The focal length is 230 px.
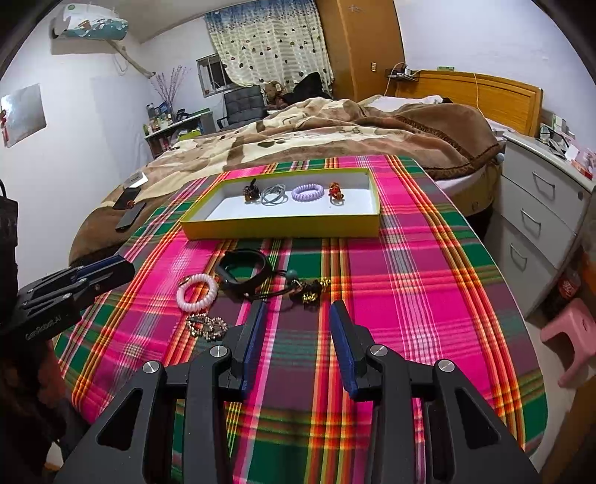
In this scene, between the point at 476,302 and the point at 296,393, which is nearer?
the point at 296,393

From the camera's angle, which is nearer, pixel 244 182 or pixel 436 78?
pixel 244 182

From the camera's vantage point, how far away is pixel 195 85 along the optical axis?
81.06 inches

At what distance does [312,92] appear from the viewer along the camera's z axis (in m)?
2.148

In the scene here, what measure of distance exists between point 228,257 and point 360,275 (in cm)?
15.1

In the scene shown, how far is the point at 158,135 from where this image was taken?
207.1cm

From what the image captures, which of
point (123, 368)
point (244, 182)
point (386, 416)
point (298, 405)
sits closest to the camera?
point (386, 416)

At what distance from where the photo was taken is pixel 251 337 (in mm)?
84

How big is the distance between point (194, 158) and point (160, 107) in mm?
2053

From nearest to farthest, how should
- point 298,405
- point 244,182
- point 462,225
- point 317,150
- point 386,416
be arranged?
point 386,416
point 298,405
point 462,225
point 244,182
point 317,150

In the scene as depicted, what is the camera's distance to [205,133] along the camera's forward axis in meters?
2.136

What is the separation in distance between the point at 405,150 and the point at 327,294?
0.650m

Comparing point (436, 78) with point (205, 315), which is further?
point (436, 78)

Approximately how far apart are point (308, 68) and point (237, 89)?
87.7 cm

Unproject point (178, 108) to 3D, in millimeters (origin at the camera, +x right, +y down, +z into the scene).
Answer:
(-1450, -1741, 2154)

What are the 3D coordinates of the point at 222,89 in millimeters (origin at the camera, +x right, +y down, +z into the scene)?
(-892, -1942, 2167)

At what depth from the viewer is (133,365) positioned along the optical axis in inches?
6.70

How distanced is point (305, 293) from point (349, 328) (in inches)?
4.73

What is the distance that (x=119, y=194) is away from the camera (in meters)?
0.755

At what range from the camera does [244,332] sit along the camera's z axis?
0.087 metres

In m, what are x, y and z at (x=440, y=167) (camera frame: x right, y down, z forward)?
(0.463, -0.266, 0.598)

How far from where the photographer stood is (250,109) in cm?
222.4

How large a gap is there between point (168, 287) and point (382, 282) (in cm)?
25.2
